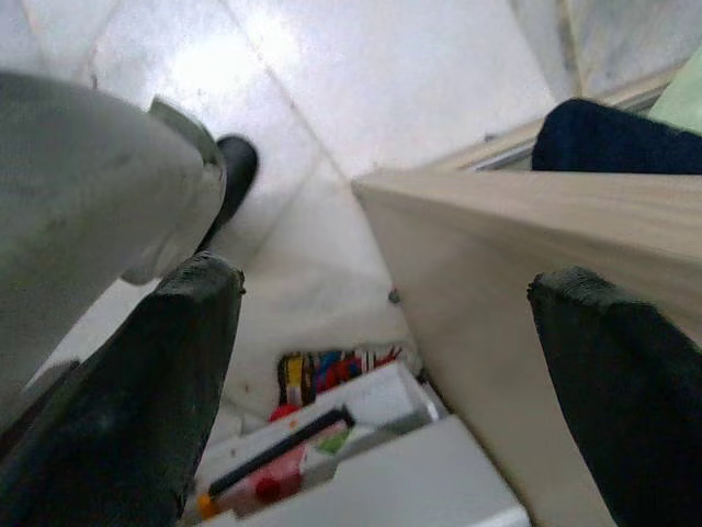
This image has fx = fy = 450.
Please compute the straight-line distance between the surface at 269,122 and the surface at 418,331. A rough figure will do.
Approximately 13 inches.

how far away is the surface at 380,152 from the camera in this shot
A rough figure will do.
Approximately 24 inches.

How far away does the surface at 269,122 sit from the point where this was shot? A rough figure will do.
Approximately 23 inches.

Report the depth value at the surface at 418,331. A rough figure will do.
Approximately 22 inches.

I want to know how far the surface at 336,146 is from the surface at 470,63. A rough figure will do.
Approximately 8 inches.

